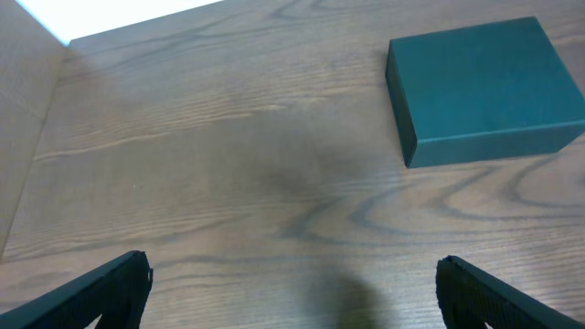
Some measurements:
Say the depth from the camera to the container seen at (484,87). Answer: 37.7 centimeters or so.
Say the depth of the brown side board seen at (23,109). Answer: 58.2 centimeters or so.
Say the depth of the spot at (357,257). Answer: 39.7 centimeters or so.
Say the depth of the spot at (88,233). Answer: 48.6 centimeters or so.
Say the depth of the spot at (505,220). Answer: 38.3 centimeters or so.
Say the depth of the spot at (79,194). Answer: 52.4 centimeters or so.
